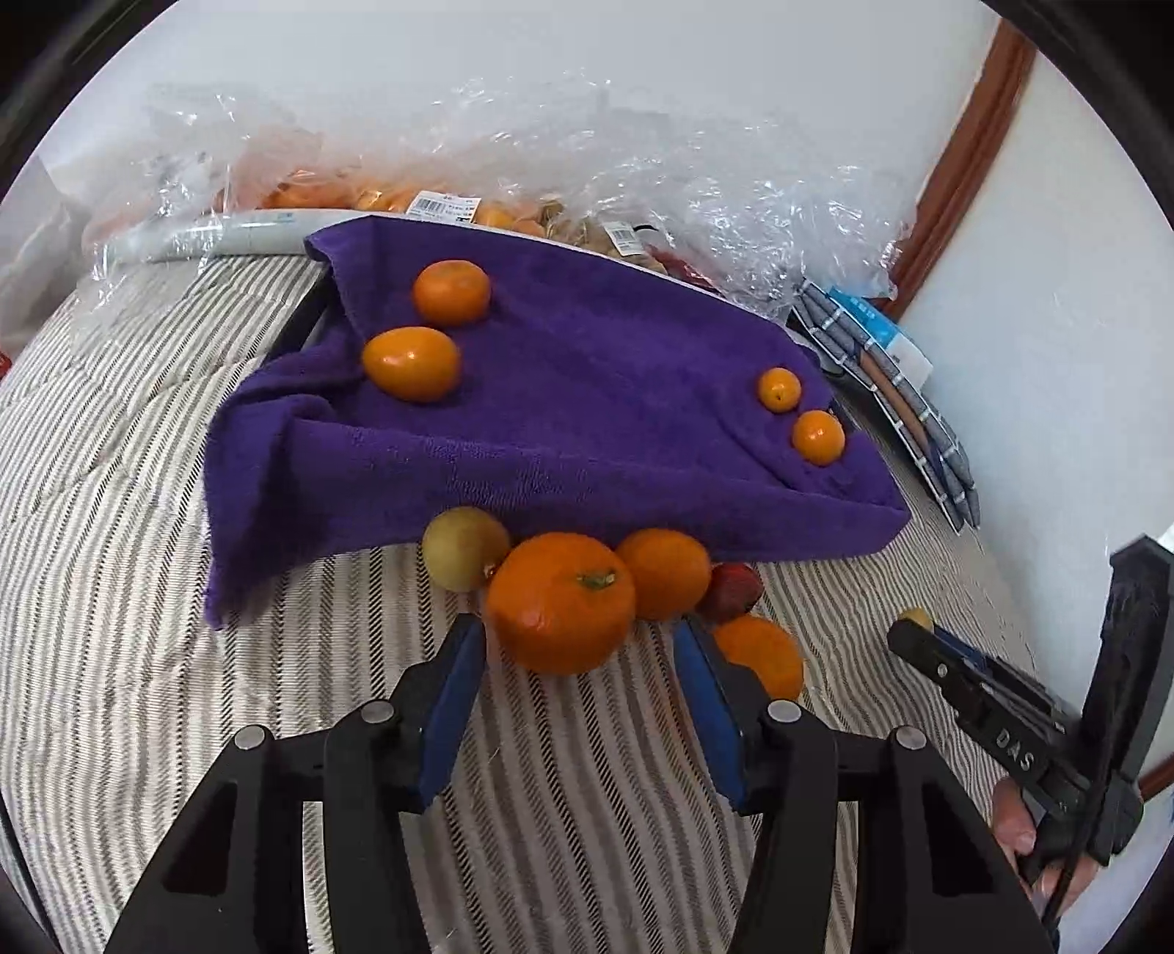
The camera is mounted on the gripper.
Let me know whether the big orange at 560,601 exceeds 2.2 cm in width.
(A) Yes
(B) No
A
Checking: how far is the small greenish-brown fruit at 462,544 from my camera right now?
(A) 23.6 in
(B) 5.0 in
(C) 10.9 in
B
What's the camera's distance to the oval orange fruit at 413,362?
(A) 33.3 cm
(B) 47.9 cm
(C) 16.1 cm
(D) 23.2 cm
C
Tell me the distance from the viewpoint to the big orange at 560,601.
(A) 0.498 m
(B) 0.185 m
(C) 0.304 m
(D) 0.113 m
D
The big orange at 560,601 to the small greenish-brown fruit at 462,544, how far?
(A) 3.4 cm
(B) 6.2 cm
A
